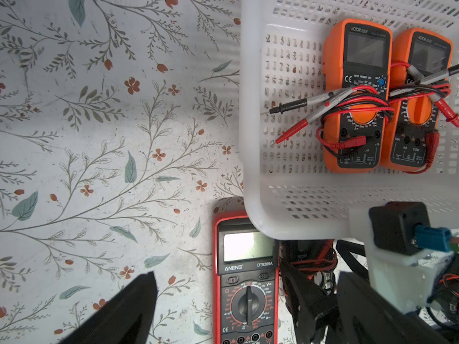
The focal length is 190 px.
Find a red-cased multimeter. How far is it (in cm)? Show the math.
Location: (245, 250)
Endpoints: (213, 278), (278, 278)
Size in pixels = 278 - 213 = 65 px
Real size ~ 8.4 cm
Distance = focal length * real size / size in pixels = 190 * 8.4 / 65 = 24.6 cm
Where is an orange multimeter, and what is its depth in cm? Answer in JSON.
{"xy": [420, 47], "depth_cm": 25.9}
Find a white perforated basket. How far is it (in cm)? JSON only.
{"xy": [299, 199], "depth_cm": 22.6}
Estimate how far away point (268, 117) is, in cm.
26.7
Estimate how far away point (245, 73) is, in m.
0.150
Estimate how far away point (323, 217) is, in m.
0.190
